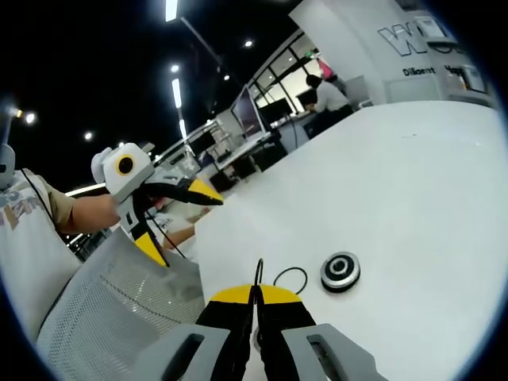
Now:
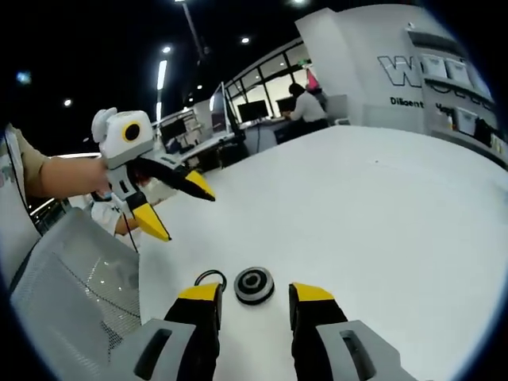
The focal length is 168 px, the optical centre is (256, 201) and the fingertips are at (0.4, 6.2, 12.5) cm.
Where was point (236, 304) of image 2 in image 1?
[320, 293]
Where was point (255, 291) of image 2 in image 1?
[343, 277]
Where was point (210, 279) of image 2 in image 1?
[287, 275]
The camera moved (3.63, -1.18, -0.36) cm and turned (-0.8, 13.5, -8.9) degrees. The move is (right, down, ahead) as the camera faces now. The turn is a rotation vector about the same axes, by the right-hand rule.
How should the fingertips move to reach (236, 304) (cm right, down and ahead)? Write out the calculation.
Match in image 1: (320, 293)
Lens distortion: too large to triangulate
Depth: about 15.8 cm
Right of the camera: about -2.2 cm
Down from the camera: about 11.3 cm
Offset = (right, down, depth) - fingertips = (-2.2, 11.3, 15.8) - (0.4, 6.2, 12.5) = (-2.6, 5.1, 3.3) cm
Would the fingertips close on that exact spot? no
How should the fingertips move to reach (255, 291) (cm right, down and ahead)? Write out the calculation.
Match in image 1: (343, 277)
Lens distortion: too large to triangulate
Depth: about 14.9 cm
Right of the camera: about 0.0 cm
Down from the camera: about 8.9 cm
Offset = (right, down, depth) - fingertips = (0.0, 8.9, 14.9) - (0.4, 6.2, 12.5) = (-0.4, 2.7, 2.4) cm
Would the fingertips close on that exact spot? no
